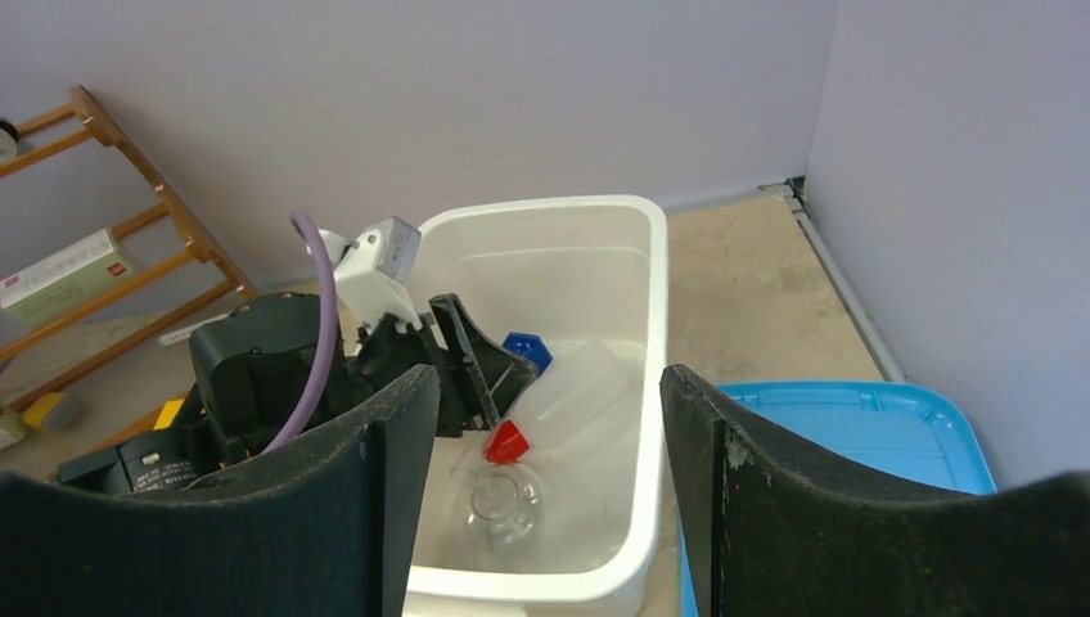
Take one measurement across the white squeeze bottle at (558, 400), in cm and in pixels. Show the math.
True size ≈ 15.4 cm
Endpoints: (486, 458), (615, 355)
Apparent size = √((615 - 486)² + (458 - 355)²) = 165 px
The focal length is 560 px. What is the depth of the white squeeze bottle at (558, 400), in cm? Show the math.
Depth = focal length · true size / apparent size = 560 · 15.4 / 165 = 52.3 cm
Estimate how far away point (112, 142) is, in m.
0.54
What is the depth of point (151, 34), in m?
0.55
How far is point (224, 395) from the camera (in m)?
0.27
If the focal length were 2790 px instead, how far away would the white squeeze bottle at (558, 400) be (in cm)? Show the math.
Depth = focal length · true size / apparent size = 2790 · 15.4 / 165 = 260.4 cm
